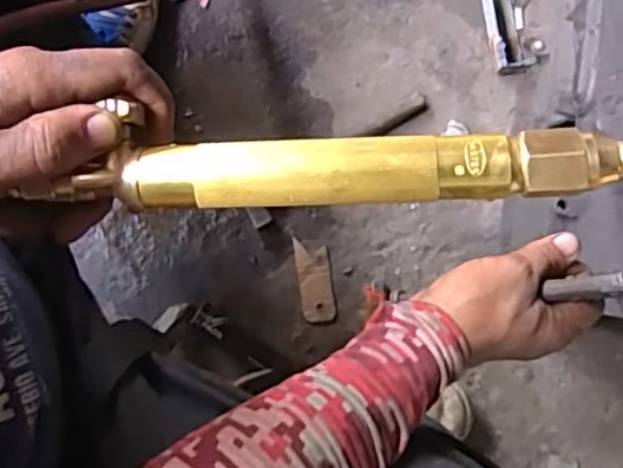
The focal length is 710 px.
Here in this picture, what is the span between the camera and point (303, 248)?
0.87 metres

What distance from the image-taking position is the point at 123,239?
0.87 metres

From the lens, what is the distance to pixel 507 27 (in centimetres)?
89.4

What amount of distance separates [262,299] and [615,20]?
0.49 meters

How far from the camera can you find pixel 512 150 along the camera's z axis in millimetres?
284

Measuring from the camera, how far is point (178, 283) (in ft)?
2.84

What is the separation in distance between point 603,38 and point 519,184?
414 millimetres

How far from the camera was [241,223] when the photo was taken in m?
0.87

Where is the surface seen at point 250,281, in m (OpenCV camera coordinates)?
(-0.074, 0.052, 0.868)

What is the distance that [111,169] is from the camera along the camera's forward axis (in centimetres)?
29.7

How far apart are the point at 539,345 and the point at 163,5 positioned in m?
0.67

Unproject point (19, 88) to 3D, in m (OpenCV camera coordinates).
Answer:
(-0.117, -0.059, 0.275)

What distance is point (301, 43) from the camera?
89.2cm

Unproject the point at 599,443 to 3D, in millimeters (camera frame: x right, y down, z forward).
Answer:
(327, 230, 860)

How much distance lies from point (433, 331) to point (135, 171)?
0.20 metres

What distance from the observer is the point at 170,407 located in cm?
46.6
